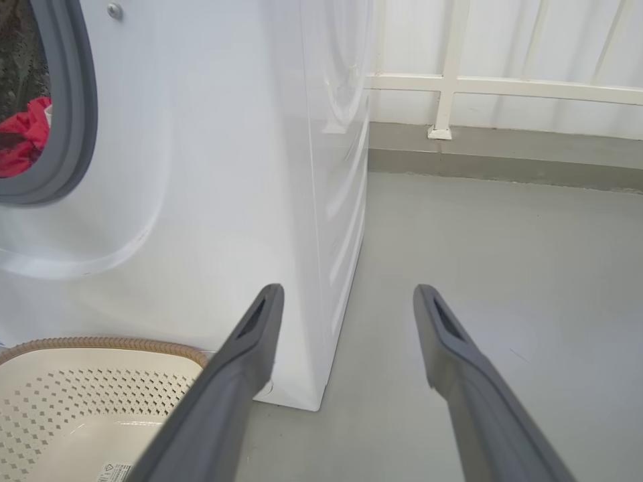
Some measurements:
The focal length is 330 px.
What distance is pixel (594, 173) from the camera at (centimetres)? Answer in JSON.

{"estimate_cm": 79.9}

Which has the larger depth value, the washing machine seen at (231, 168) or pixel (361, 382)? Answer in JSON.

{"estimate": "pixel (361, 382)"}

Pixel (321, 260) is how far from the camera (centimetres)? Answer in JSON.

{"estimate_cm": 28.9}

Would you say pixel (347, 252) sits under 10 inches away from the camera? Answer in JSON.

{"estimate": false}

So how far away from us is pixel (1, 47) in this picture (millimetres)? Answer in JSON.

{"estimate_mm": 448}

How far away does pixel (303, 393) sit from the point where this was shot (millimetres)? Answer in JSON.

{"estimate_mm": 357}

